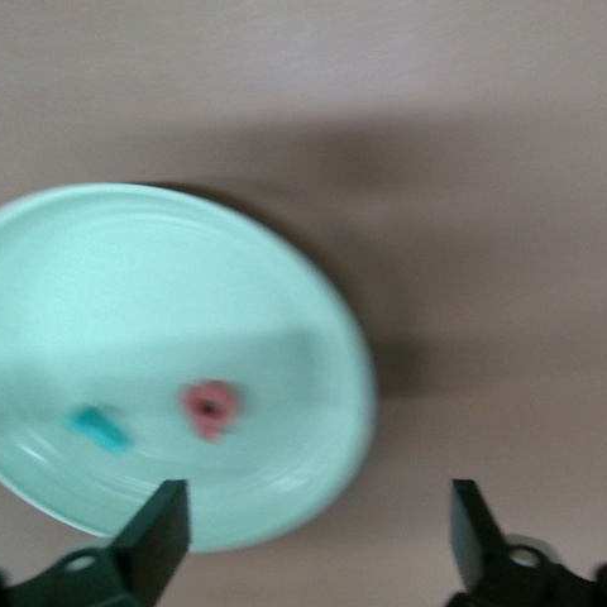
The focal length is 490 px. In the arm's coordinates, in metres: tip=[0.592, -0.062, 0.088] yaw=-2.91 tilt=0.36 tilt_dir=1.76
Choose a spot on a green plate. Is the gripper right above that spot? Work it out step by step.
Green plate: at (104, 296)
Going straight down, the gripper lands at: (331, 371)
Gap right in the image ≈ -0.108 m
Gap up in the image ≈ 0.035 m
Image right, in the arm's axes = (cos(yaw), sin(yaw)) = (cos(-2.91), sin(-2.91)) = (-0.973, -0.230)
Image up, in the arm's axes = (-sin(yaw), cos(yaw)) = (0.230, -0.973)
Move = gap right × image right + gap up × image up = -0.108 × (-0.973, -0.230) + 0.035 × (0.230, -0.973) = (0.113, -0.009) m
New position = tip + move = (0.592, -0.062) + (0.113, -0.009) = (0.705, -0.071) m
Distance to move = √(0.113² + (-0.009)²) = 0.113 m
Lined up (within 0.02 m)? 0.113 ≥ 0.02, so no
